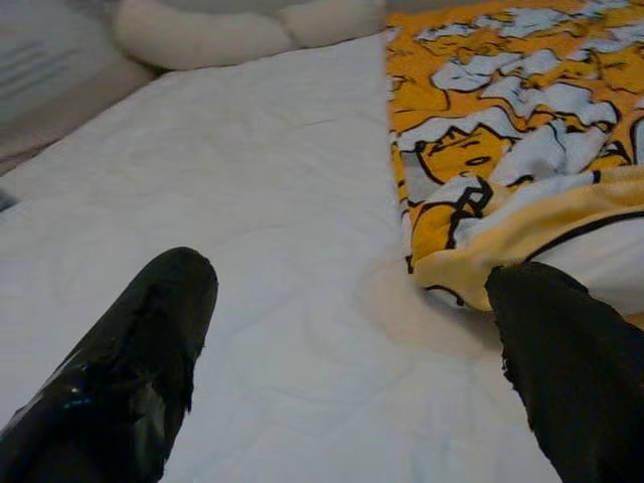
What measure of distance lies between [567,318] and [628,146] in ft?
1.273

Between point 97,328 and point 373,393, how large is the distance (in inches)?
9.56

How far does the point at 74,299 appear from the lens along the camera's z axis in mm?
429

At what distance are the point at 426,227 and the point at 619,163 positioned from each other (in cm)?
20.1

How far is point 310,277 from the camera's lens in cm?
38.3

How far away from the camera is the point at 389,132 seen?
0.574 metres

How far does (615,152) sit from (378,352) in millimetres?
279

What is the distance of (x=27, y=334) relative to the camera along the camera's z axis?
402 mm

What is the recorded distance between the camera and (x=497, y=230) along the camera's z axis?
25.5cm

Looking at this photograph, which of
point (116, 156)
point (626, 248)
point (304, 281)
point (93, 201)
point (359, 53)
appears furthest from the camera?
point (359, 53)

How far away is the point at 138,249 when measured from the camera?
483mm

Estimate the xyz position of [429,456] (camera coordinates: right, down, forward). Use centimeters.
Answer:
(6.4, 12.9, 24.6)

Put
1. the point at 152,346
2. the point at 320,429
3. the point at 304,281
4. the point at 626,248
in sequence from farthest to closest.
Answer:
the point at 304,281 > the point at 320,429 > the point at 626,248 > the point at 152,346

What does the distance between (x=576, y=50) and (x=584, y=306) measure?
747 mm

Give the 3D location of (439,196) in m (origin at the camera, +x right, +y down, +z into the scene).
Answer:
(0.088, -0.033, 0.312)

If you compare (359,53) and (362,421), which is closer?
(362,421)

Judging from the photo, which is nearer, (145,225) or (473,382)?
(473,382)

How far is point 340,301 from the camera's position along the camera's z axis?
352mm

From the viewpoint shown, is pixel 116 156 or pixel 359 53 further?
pixel 359 53

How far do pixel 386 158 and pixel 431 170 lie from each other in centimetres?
8.3

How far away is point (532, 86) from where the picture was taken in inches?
22.63

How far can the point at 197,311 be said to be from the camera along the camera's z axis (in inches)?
3.45

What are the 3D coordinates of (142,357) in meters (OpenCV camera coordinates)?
(-0.028, 0.018, 0.064)
